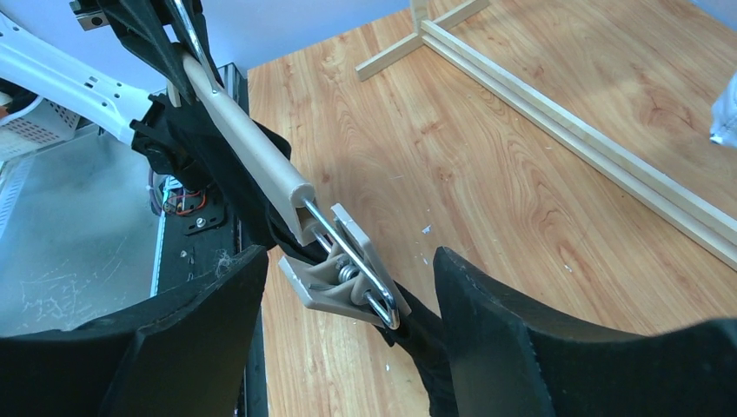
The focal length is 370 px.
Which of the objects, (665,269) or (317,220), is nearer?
(317,220)

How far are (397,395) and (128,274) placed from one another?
1.407 feet

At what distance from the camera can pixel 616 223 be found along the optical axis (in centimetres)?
40.4

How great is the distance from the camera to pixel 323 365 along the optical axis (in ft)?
1.335

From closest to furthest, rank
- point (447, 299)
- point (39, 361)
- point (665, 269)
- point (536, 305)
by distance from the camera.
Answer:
point (39, 361) → point (536, 305) → point (447, 299) → point (665, 269)

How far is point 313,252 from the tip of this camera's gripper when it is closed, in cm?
1.6

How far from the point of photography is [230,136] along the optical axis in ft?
0.561

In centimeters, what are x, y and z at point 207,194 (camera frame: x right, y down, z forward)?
(-24.4, -1.9, 57.6)

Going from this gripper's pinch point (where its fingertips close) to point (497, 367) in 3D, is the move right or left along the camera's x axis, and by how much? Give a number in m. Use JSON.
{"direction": "right", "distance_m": 0.033}

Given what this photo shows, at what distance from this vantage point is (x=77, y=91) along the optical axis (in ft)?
1.454

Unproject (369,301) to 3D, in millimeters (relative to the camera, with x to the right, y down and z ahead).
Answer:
(1, 29, 116)

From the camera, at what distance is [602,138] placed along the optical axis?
0.412m

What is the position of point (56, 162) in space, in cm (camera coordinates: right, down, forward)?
(-63.2, -8.9, 75.6)

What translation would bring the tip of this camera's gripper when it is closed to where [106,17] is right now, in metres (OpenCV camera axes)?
(-0.160, -0.141, 0.088)

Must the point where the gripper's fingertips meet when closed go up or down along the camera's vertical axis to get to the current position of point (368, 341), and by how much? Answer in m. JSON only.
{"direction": "down", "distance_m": 0.129}

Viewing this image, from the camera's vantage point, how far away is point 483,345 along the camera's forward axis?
0.084 meters

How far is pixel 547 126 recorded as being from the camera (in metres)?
0.476

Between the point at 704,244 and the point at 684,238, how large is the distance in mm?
18

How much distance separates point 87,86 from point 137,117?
0.205 ft

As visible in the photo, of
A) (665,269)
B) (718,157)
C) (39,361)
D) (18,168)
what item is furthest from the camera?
(18,168)

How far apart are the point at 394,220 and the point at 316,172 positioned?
5.94 inches

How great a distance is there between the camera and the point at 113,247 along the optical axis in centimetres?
58.5

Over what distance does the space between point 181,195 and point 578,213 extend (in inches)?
21.73

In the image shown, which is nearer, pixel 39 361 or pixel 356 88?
pixel 39 361

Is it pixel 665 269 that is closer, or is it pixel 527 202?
pixel 665 269

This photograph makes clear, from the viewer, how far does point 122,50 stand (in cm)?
70.7

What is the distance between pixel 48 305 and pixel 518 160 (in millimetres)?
710
